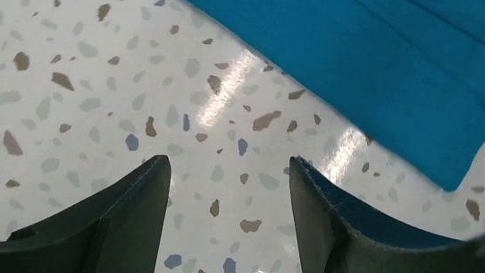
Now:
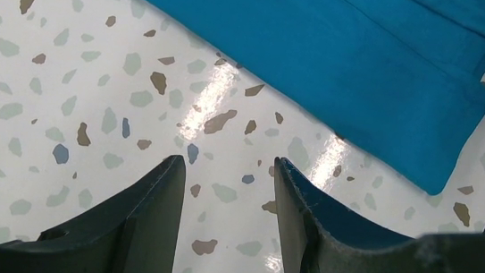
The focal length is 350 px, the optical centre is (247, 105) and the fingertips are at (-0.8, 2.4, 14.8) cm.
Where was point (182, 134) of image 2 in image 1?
[234, 130]
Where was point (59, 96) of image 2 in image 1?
[130, 93]
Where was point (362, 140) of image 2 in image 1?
[389, 142]
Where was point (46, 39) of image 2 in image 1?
[120, 44]
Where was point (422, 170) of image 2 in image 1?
[440, 170]
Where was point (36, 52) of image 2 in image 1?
[111, 54]
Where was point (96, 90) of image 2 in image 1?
[161, 89]
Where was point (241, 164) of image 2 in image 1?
[283, 157]
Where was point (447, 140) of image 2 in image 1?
[464, 145]
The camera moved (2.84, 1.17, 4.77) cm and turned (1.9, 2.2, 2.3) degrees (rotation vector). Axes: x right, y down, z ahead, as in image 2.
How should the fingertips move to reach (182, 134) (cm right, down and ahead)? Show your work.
Same point in image 1: (234, 130)
Lens distortion: small
Corrected for the turn = (234, 130) rotated by (-1.9, -2.2, -2.3) degrees = (222, 143)
Shift in x = 222 - 182 = 40 px
Pixels from centre = 222 - 247 = -25 px
Depth = (focal length × move right - pixels from centre × move ahead) / shift = (350 × 2.84 - (-25) × 4.77) / 40 = (994 - (-119.25)) / 40 = 1113.25 / 40 = 27.8 cm
Right of the camera = (x - centre x) × depth / focal length = (182 - 247) × 27.8 / 350 = -5.2 cm
Down from the camera = (y - centre y) × depth / focal length = (134 - 105) × 27.8 / 350 = 2.3 cm
Offset = (right, down, depth) - fingertips = (-5.2, 2.3, 27.8) - (-0.8, 2.4, 14.8) = (-4.4, -0.1, 13.0) cm
Would the fingertips close on that exact spot? no
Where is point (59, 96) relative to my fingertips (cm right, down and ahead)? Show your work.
Same point in image 1: (130, 93)
Lens distortion: small
Corrected for the turn = (130, 93) rotated by (-1.9, -2.2, -2.3) degrees = (115, 110)
Shift in x = 115 - 59 = 56 px
Pixels from centre = 115 - 247 = -132 px
Depth = (focal length × move right - pixels from centre × move ahead) / shift = (350 × 2.84 - (-132) × 4.77) / 56 = (994 - (-629.64)) / 56 = 1623.64 / 56 = 29.0 cm
Right of the camera ≈ -15.9 cm
Down from the camera ≈ -0.8 cm
Offset = (right, down, depth) - fingertips = (-15.9, -0.8, 29.0) - (-0.8, 2.4, 14.8) = (-15.1, -3.2, 14.2) cm
Would the fingertips close on that exact spot? no
